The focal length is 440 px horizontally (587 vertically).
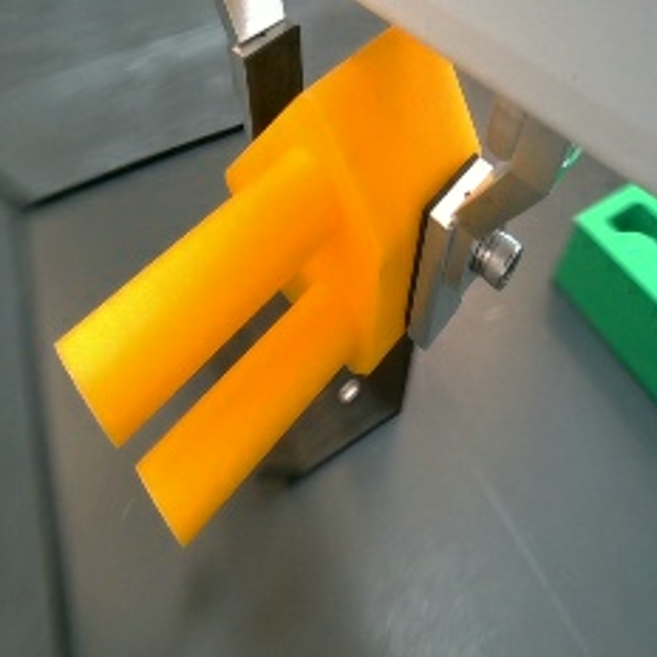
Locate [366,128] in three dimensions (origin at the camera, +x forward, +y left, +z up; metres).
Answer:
(0.113, -0.010, 0.039)

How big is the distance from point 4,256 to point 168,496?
343 mm

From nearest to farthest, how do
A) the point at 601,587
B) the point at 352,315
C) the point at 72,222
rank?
1. the point at 352,315
2. the point at 601,587
3. the point at 72,222

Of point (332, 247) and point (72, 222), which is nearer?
point (332, 247)

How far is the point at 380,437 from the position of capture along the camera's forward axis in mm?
299

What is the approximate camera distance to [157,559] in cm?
26.1

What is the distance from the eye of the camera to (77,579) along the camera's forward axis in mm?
255

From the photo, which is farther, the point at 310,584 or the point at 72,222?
the point at 72,222

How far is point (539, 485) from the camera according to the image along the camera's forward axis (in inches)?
11.16

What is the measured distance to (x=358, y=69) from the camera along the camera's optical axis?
0.115 m

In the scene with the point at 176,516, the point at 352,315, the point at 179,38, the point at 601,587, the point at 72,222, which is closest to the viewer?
the point at 176,516

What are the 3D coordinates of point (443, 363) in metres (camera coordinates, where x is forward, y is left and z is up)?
(0.326, -0.084, -0.019)

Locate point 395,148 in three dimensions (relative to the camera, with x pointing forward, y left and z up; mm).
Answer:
(117, -18, 36)

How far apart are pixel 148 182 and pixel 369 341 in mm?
356

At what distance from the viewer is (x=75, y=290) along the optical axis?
1.166 feet

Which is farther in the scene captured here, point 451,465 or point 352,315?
point 451,465

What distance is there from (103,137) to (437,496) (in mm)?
378

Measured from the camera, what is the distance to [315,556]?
263 millimetres

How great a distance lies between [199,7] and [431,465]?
1.288ft

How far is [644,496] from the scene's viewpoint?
280mm

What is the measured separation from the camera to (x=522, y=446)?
296 mm

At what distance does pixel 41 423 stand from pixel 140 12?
0.992 ft

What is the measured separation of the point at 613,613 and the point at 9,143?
528 millimetres
